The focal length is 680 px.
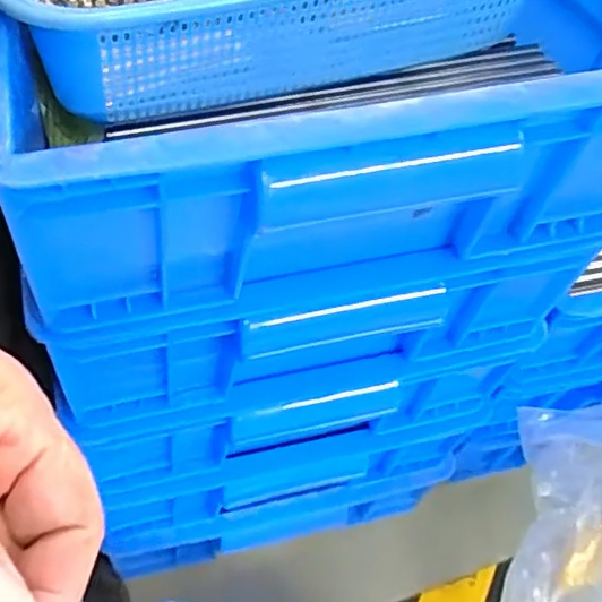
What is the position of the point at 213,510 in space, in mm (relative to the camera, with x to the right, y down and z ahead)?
(-72, 162, 555)

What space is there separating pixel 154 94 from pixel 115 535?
378 mm

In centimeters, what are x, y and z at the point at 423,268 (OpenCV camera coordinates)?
(5.9, -1.8, 35.4)

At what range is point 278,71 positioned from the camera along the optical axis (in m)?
0.314

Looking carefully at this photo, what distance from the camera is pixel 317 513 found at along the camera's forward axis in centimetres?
60.4

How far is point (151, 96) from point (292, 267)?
4.07 inches

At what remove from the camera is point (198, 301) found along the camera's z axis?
1.020 ft

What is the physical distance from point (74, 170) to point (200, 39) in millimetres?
95

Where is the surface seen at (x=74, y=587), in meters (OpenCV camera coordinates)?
(-0.058, 0.072, 0.176)

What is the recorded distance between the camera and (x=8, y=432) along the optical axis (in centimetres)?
17.6

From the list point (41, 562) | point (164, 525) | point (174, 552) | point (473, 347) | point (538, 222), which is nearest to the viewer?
point (41, 562)

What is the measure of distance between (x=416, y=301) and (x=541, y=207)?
75mm

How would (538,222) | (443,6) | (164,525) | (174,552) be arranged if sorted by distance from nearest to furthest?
(443,6) < (538,222) < (164,525) < (174,552)

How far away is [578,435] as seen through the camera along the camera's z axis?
2.125 feet

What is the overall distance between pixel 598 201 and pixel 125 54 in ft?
0.783

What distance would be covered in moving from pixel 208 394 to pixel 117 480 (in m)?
0.115

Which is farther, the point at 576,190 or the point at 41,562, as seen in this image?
the point at 576,190

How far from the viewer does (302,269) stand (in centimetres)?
32.7

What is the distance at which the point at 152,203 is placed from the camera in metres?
0.240

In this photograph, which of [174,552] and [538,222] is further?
[174,552]

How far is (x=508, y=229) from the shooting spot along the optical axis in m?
0.357

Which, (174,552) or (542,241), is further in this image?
(174,552)

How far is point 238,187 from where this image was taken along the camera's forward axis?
0.819 feet
